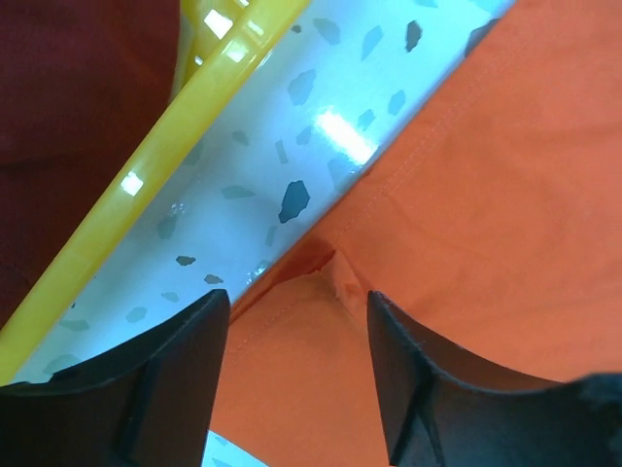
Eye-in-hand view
### Is pixel column 238, row 69 out past 5 centimetres from the camera? Format: JSON
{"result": true}

### Say the depth of pixel column 483, row 72. Report lengths in cm. Format: JSON
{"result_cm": 17.6}

### Pixel column 128, row 280 or pixel column 155, row 397, farther from camera? Format: JSON
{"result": "pixel column 128, row 280"}

### Tell me if pixel column 271, row 132 is beyond 8 centimetres from the camera. Format: JSON
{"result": true}

### Distance from camera: which is greater, pixel column 539, row 265 or pixel column 242, row 131? Format: JSON
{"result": "pixel column 539, row 265"}

### Work out how far pixel column 128, row 280 is from pixel column 242, row 131. Report lengths in cm. Format: JSON
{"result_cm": 9.1}

